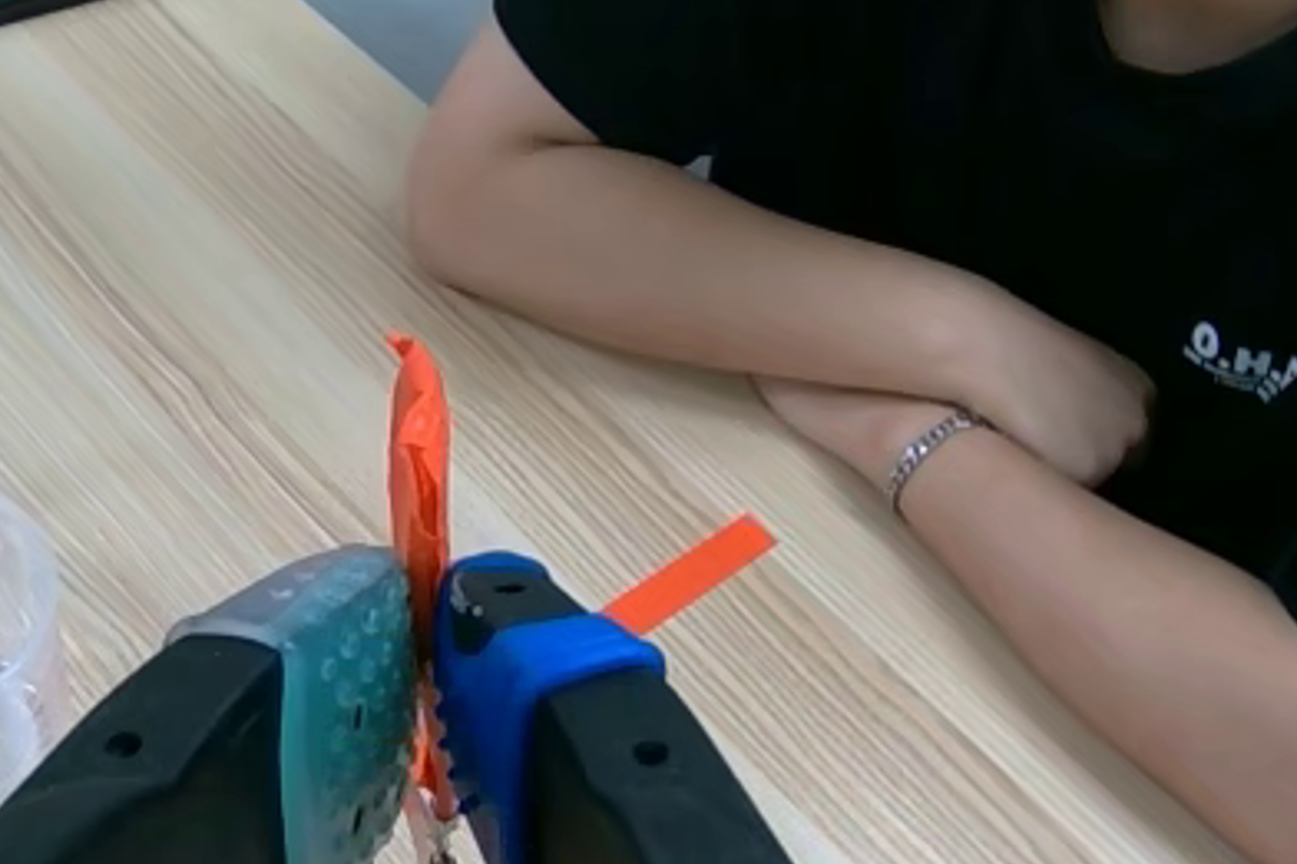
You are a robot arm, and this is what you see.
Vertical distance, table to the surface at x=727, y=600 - 0.0 centimetres
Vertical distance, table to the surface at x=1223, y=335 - 10.9 centimetres
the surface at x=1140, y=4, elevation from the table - 21.0 centimetres
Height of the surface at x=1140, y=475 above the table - 2.9 centimetres
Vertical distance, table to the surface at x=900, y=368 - 5.7 centimetres
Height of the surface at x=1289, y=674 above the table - 7.6 centimetres
